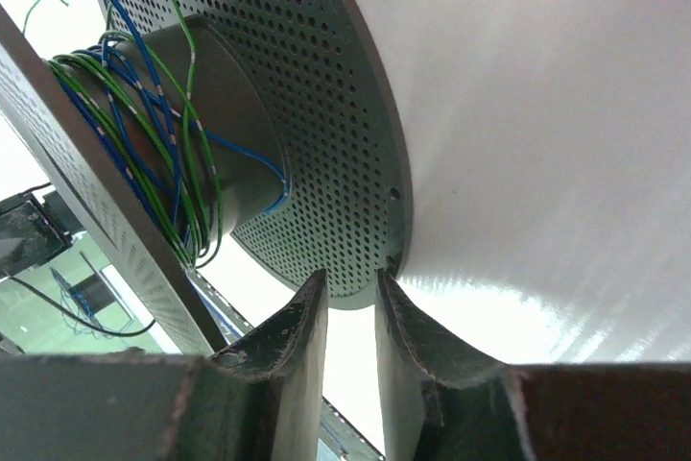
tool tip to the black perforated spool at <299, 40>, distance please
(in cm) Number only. 7.9
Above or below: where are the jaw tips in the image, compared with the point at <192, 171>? below
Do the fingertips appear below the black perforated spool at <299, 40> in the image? yes
